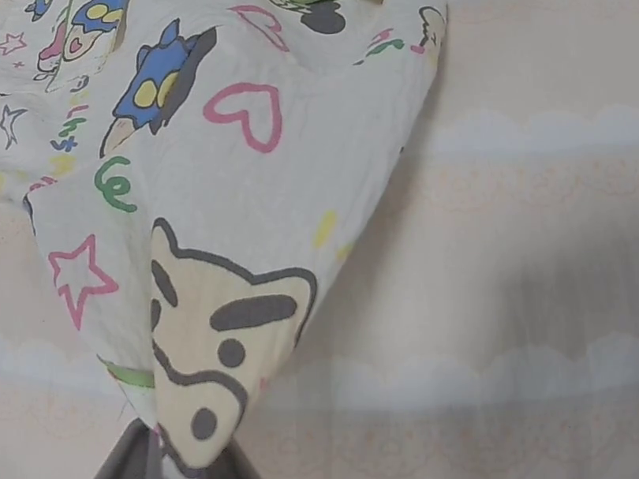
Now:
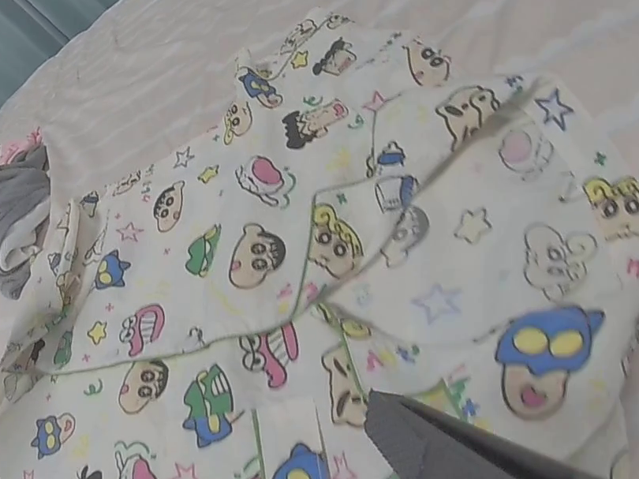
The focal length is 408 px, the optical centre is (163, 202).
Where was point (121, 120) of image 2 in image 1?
out of view
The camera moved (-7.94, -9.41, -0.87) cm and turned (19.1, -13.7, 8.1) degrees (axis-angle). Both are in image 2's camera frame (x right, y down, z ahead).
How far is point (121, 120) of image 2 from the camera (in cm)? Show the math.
Same point in image 1: out of view, so can't triangulate
Estimated depth: about 64.3 cm
